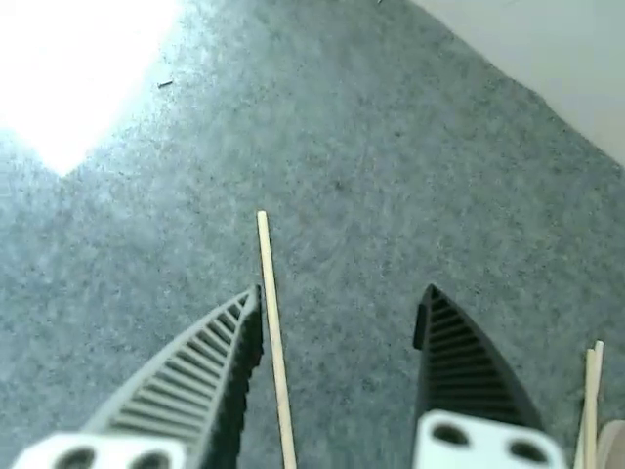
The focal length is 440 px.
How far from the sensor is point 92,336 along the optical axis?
0.656 ft

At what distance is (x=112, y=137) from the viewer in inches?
9.20

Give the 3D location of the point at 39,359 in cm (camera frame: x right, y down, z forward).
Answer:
(-11.5, 5.5, 19.4)

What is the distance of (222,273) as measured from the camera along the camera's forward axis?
0.219 meters

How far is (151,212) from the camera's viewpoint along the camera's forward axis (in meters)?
0.224

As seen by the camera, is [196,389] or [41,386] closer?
[196,389]

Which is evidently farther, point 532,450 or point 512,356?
point 512,356

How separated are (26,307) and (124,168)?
0.260ft

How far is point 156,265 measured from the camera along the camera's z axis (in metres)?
0.214

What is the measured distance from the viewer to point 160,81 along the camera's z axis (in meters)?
0.250

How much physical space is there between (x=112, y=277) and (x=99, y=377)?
0.045 metres

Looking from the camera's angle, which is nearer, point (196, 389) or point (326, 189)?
point (196, 389)

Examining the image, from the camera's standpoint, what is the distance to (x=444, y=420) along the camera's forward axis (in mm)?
77

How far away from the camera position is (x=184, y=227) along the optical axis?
8.77 inches

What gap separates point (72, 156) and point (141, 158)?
3.2 centimetres

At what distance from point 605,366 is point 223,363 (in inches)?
10.36

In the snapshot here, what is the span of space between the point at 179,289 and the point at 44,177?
0.285 feet

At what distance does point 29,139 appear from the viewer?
0.224m

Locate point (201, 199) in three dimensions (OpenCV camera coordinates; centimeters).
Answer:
(-5.3, -1.6, 23.0)

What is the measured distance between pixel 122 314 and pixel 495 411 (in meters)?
0.169

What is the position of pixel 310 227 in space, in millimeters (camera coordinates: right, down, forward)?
(3, -2, 239)
